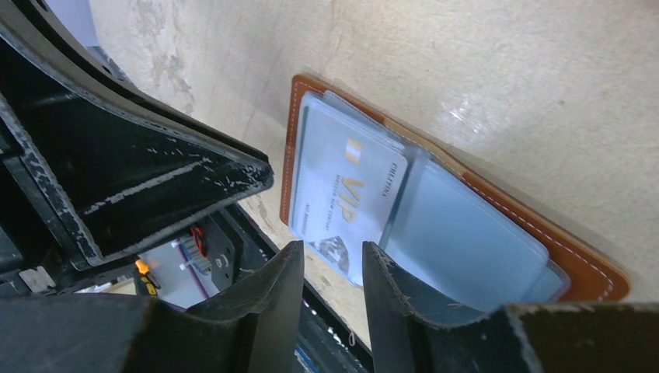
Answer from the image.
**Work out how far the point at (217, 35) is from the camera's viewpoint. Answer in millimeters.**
224

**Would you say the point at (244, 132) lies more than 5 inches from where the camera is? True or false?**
True

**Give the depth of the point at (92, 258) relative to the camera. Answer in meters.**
0.129

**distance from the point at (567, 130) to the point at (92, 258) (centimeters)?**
17.3

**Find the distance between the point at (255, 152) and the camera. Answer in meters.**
0.168

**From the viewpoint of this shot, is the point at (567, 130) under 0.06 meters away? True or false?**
False

